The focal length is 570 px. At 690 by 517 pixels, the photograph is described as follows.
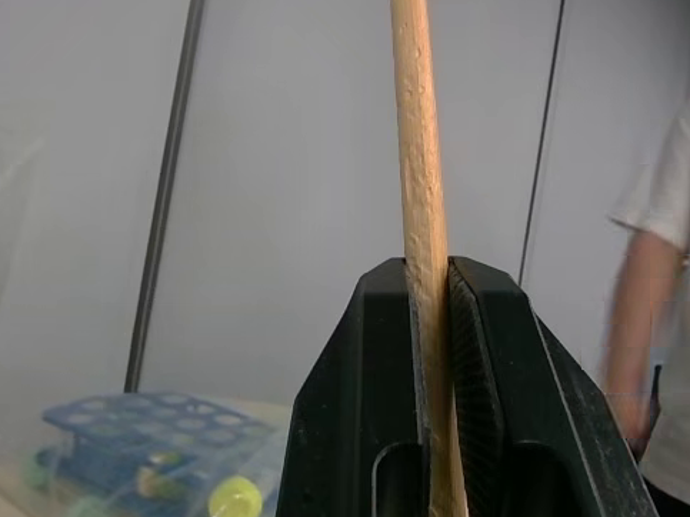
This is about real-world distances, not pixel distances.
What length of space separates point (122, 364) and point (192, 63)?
510mm

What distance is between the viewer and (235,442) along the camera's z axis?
48.5 centimetres

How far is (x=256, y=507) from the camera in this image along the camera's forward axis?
1.231 feet

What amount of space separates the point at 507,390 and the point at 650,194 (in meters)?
0.940

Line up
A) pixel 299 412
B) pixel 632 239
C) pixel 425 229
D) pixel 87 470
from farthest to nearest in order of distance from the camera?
pixel 632 239, pixel 87 470, pixel 425 229, pixel 299 412

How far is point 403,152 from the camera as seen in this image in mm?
98

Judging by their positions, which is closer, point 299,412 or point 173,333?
point 299,412

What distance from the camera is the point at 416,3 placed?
0.337 ft

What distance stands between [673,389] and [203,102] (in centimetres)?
90.9

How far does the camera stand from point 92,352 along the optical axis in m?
0.897

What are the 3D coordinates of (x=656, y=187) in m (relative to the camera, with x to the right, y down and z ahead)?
(0.495, -0.112, 0.869)

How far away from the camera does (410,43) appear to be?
0.332 ft

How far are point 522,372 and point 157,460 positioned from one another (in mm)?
448

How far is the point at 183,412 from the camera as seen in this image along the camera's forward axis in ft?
1.809

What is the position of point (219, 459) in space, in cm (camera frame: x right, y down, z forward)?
(-9.6, 15.4, 44.3)

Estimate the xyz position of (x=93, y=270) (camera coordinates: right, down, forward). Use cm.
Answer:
(-38.1, 1.8, 87.8)

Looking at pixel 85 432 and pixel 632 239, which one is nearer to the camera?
pixel 85 432

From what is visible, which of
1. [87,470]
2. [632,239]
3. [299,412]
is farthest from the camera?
[632,239]

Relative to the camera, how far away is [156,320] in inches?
38.47

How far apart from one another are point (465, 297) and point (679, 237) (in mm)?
918

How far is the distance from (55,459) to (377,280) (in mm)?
486

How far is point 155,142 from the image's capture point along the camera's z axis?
0.921m

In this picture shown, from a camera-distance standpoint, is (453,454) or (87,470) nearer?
(453,454)
